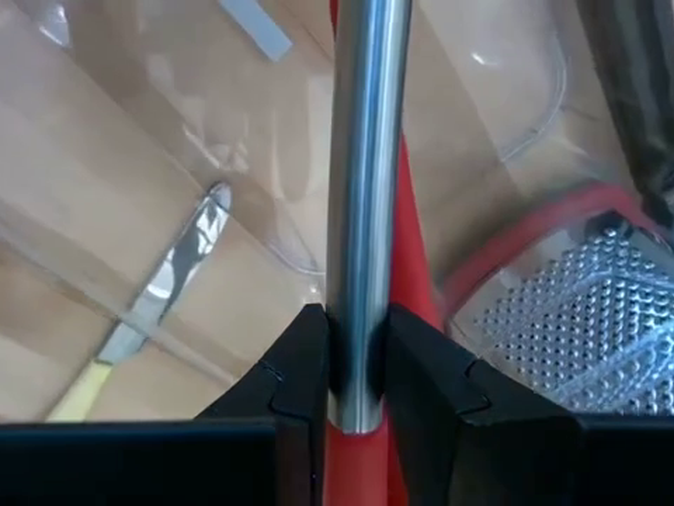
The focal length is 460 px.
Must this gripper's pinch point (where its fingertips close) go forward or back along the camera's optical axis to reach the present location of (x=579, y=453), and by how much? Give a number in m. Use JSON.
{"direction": "back", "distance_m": 0.071}

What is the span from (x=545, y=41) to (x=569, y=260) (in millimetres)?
90

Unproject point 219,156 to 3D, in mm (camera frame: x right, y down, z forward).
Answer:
(-46, -38, 177)

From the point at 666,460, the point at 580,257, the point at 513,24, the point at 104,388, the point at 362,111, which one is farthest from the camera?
the point at 104,388

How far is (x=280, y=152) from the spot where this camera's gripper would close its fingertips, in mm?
97

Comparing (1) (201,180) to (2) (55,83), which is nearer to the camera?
(2) (55,83)

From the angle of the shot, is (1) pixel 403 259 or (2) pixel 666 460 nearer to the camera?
(2) pixel 666 460

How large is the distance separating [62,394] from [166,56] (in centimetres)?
17.3

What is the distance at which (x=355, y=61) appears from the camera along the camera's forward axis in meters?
0.088

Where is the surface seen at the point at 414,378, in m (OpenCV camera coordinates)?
(0.013, 0.021, 0.079)

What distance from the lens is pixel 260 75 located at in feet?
0.539

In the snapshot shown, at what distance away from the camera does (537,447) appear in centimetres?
4.5

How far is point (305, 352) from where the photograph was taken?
0.079m

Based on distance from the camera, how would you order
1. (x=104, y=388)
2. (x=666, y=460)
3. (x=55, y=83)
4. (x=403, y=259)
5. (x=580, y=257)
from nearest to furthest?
(x=666, y=460) < (x=403, y=259) < (x=55, y=83) < (x=580, y=257) < (x=104, y=388)

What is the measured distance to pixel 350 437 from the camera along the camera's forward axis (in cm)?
10.3

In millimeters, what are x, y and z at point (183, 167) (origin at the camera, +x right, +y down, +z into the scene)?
(-60, -33, 175)

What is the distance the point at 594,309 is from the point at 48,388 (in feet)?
0.816

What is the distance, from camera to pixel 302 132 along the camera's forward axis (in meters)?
0.180

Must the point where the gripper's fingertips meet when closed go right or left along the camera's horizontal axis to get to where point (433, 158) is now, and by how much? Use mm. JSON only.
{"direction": "right", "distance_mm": 36}

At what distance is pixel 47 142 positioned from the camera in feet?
0.515

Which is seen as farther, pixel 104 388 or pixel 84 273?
pixel 104 388

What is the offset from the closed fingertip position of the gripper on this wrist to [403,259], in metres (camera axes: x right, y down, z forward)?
(0.011, -0.016, 0.003)

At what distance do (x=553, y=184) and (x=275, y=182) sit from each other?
5.38 inches

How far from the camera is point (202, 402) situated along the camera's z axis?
251 mm

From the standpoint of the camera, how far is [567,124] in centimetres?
20.9

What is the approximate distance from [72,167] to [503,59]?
172 mm

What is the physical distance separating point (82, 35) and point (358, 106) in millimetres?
110
